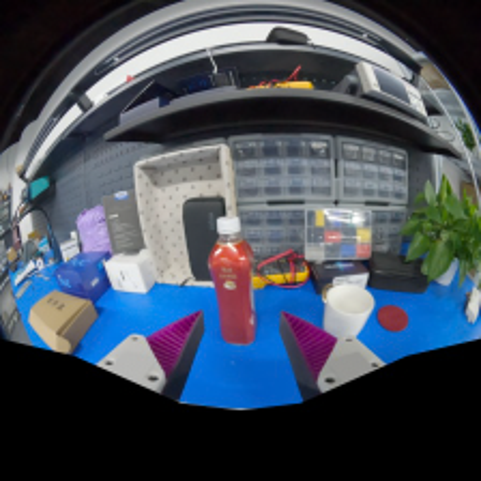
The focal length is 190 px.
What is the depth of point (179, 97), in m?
0.43
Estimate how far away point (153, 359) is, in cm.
6.6
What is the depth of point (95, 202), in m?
0.76
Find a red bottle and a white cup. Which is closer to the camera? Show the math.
Red bottle: at (230, 260), depth ≈ 25.5 cm
White cup: at (348, 308), depth ≈ 32.0 cm
Compare the depths: 25.5 < 32.0
Answer: red bottle
